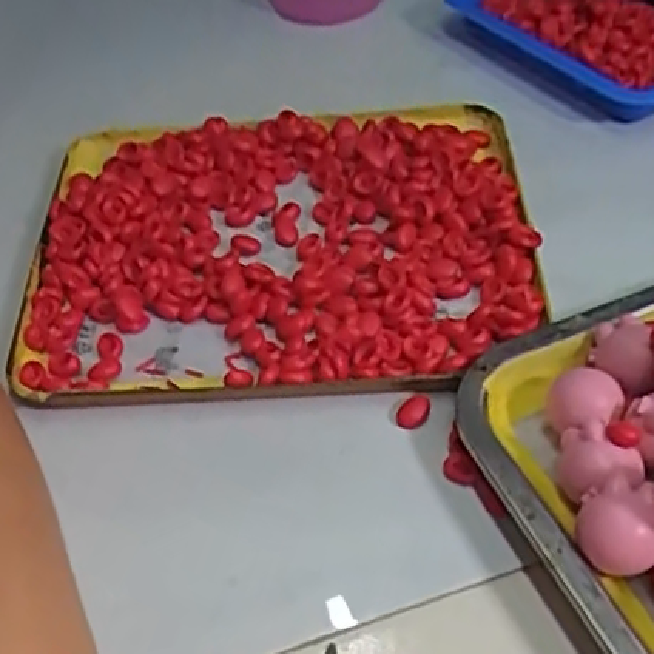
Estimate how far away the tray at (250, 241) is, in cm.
46.7
